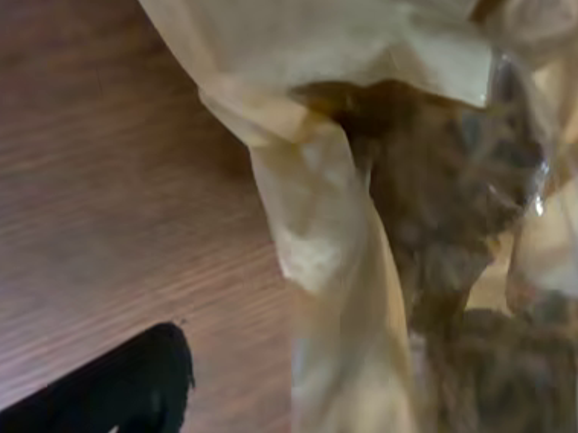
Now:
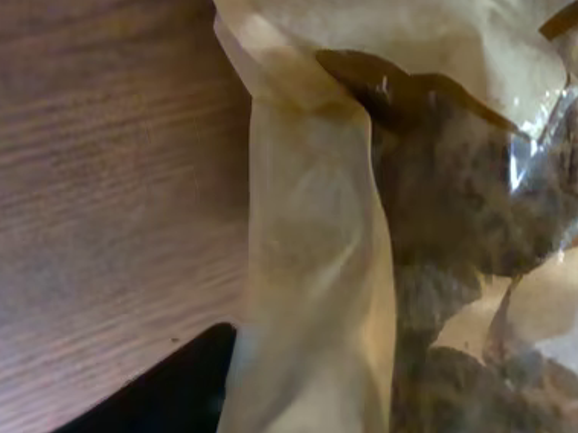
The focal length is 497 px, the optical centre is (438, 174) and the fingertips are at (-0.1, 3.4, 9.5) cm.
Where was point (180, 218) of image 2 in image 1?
[186, 213]
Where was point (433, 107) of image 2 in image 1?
[399, 108]
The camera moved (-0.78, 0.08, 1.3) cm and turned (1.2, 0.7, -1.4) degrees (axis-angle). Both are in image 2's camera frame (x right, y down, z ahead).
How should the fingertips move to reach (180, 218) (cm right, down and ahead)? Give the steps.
Same point in image 1: (186, 213)
Lens distortion: small
With the camera's turn undone = (186, 213) rotated by (-1.2, -0.7, 1.4) degrees = (177, 217)
Shift in x = 177 - 180 = -3 px, too small to triangulate
Estimated depth ≈ 11.3 cm
Right of the camera = (x - centre x) * depth / focal length = (180 - 438) * 11.3 / 497 = -5.9 cm
Down from the camera = (y - centre y) * depth / focal length = (218 - 174) * 11.3 / 497 = 1.0 cm
From the fingertips = (right, down, depth) - fingertips = (-5.9, 1.0, 11.3) - (-0.1, 3.4, 9.5) = (-5.8, -2.4, 1.8) cm
If I closed now, would that point be between the fingertips? no
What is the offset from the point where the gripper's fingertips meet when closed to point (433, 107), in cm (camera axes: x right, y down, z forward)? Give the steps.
Same point in image 1: (399, 108)
Lens distortion: small
With the camera's turn undone = (399, 108) rotated by (-1.2, -0.7, 1.4) degrees = (394, 117)
Shift in x = 394 - 433 = -39 px
Pixels from centre = 394 - 438 = -44 px
Depth = (focal length * move right - pixels from centre * move ahead) / shift = (497 * (-0.78) - (-44) * 1.3) / (-39) = (-387.66 - (-57.2)) / (-39) = -330.46 / (-39) = 8.5 cm
Right of the camera = (x - centre x) * depth / focal length = (433 - 438) * 8.5 / 497 = -0.1 cm
Down from the camera = (y - centre y) * depth / focal length = (107 - 174) * 8.5 / 497 = -1.1 cm
From the fingertips = (right, down, depth) - fingertips = (-0.1, -1.1, 8.5) - (-0.1, 3.4, 9.5) = (0.0, -4.5, -1.0) cm
If I closed now, would that point be between the fingertips? no
